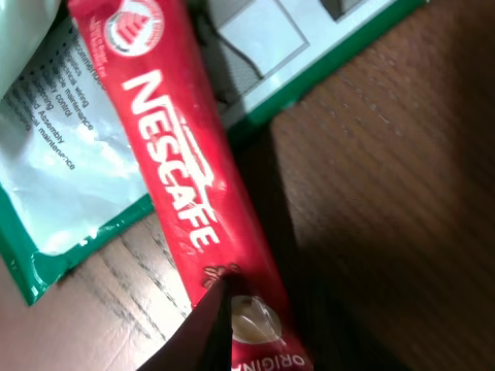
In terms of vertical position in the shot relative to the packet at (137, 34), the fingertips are further down.
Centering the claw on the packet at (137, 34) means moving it 3.0 cm to the left and 7.1 cm up.
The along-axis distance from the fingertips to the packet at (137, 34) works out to 1.6 cm.
